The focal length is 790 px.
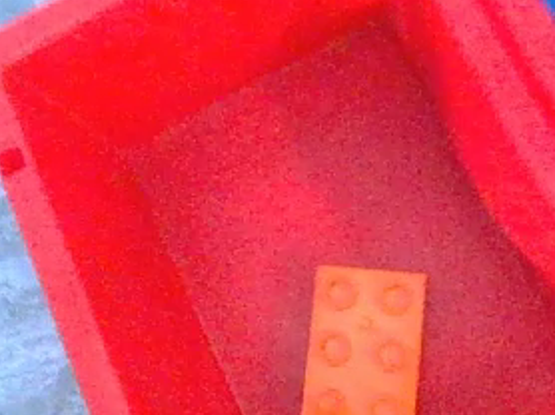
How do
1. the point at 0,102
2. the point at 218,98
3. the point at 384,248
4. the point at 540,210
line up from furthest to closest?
the point at 218,98 → the point at 384,248 → the point at 0,102 → the point at 540,210

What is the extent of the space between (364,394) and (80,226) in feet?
0.29

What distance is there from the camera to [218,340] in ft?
0.82

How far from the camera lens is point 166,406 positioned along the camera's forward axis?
19.3cm

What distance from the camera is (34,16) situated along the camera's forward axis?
0.20 m

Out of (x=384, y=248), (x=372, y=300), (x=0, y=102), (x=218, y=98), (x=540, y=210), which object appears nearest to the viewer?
(x=540, y=210)

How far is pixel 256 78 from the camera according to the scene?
26.3cm

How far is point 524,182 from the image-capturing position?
0.574 feet

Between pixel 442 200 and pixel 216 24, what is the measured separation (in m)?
0.09

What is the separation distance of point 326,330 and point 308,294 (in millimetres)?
25

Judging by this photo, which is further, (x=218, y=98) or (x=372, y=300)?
(x=218, y=98)

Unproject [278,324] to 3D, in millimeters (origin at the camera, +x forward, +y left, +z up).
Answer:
(246, -1, -37)

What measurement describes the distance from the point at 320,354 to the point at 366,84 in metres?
0.09

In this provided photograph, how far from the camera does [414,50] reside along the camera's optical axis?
0.23 metres

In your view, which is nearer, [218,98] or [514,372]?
[514,372]

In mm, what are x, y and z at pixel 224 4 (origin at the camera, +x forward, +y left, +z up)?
(216, 14, 55)

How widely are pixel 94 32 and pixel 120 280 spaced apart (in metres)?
0.06

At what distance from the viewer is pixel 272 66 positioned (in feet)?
0.85

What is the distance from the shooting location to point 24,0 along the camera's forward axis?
0.30 meters

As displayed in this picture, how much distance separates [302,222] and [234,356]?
47 millimetres

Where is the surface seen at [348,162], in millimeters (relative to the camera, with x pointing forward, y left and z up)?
(253, -23, 14)

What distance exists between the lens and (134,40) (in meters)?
0.21

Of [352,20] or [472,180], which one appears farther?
[352,20]
